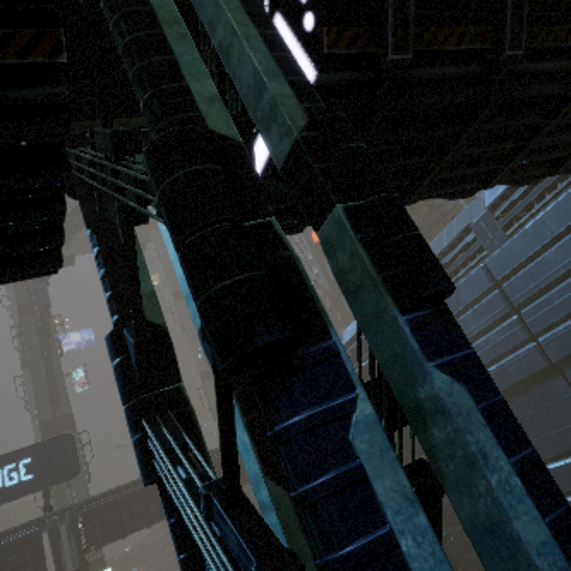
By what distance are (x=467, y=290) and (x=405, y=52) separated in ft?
53.8

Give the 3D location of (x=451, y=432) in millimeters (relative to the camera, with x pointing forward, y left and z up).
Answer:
(2725, -756, -642)

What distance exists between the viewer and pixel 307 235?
4956 centimetres

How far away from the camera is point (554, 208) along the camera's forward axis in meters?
15.8

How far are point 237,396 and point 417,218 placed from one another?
32913 mm

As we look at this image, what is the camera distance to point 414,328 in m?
2.86

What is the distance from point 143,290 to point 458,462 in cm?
343

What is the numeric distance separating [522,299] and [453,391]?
16240 millimetres

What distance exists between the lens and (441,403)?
2734mm

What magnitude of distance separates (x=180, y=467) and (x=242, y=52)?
3.05 m

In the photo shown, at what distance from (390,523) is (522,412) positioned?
18.5 meters

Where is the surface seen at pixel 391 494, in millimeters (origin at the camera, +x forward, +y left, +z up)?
(2425, -420, -810)

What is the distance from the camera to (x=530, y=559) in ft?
8.25

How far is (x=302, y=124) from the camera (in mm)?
3319

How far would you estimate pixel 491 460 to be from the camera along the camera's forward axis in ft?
8.71

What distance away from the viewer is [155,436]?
179 inches

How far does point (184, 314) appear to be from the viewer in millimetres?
57881

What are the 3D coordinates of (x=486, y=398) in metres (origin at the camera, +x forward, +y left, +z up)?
(2.82, -0.95, -0.51)
